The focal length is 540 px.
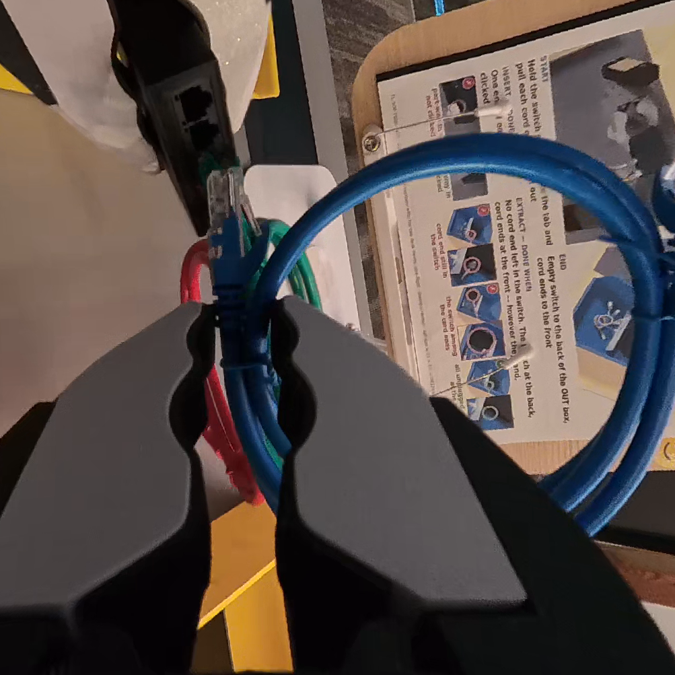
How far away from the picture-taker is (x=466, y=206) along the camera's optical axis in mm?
415

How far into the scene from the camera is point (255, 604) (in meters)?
0.471

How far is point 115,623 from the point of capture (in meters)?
0.063

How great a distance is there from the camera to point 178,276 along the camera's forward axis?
1.365 ft

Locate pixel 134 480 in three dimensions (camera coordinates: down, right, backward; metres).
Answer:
(0.021, -0.030, -0.076)

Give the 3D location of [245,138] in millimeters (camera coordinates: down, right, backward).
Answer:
(-182, -89, -493)

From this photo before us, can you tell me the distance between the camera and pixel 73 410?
86 mm

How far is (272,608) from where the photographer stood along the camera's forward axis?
0.488 metres

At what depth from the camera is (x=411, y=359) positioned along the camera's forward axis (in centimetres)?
42.8

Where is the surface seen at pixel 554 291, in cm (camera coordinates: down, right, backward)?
(-3.2, 14.9, -41.9)

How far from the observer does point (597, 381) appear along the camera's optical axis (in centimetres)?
42.6

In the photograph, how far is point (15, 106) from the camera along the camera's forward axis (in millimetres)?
309
